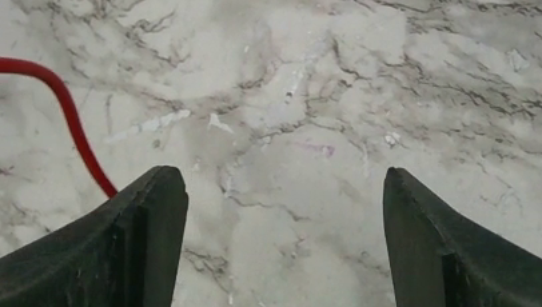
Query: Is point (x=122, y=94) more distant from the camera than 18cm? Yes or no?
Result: Yes.
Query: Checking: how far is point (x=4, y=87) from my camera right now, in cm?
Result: 39.8
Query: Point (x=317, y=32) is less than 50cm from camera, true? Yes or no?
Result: Yes.
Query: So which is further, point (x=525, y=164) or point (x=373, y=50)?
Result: point (x=373, y=50)
